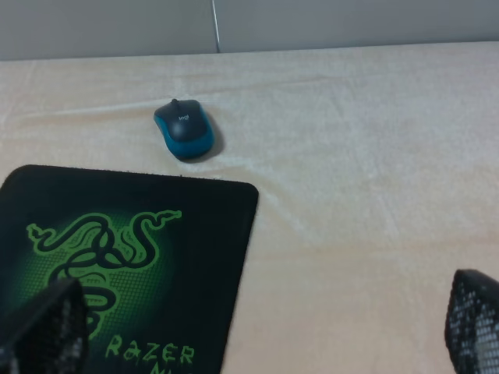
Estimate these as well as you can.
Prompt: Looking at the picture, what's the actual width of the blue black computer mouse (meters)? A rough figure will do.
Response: 0.05 m

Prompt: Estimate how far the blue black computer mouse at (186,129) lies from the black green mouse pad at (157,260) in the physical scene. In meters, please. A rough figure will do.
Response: 0.15 m

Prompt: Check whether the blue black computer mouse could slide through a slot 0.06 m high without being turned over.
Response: Yep

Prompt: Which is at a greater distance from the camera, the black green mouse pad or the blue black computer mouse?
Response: The blue black computer mouse

